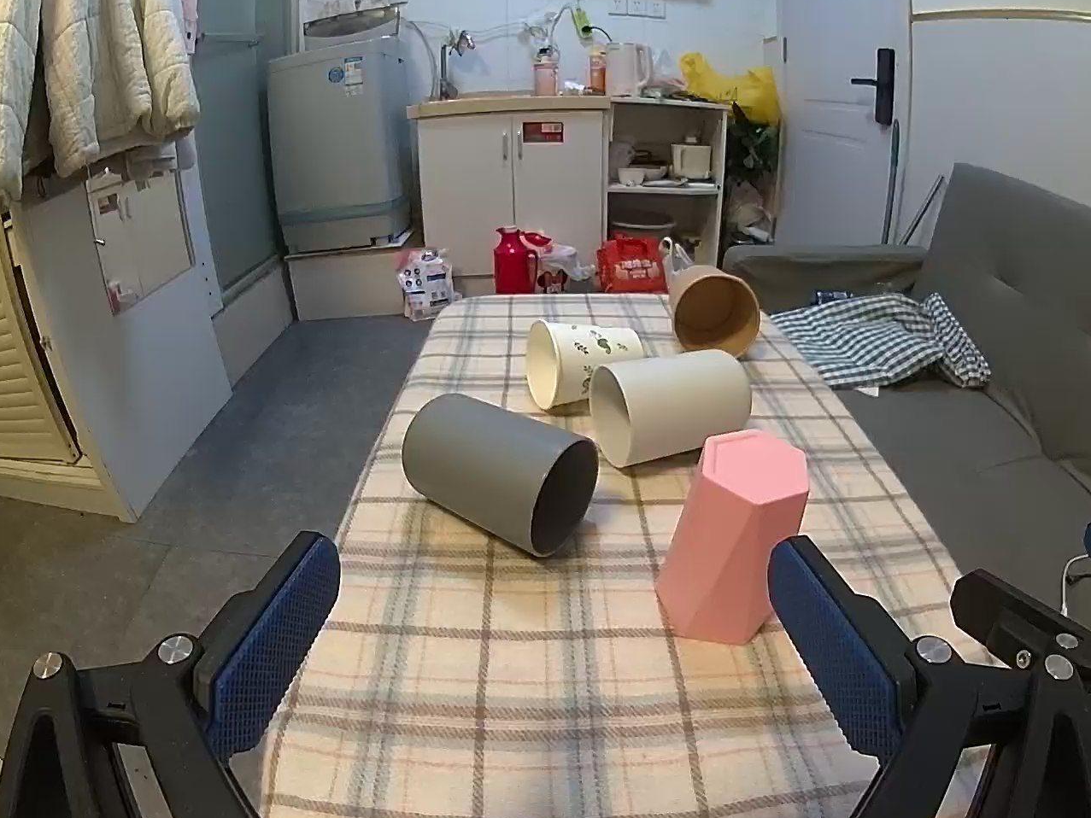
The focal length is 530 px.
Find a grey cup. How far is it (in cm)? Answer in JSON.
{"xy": [521, 476], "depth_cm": 26.4}
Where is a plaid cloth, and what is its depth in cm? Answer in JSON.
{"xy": [493, 727], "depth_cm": 19.9}
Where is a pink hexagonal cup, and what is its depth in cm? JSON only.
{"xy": [749, 492], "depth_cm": 20.0}
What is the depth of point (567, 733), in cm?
19.6
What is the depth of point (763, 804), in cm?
15.5
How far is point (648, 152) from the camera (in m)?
2.043
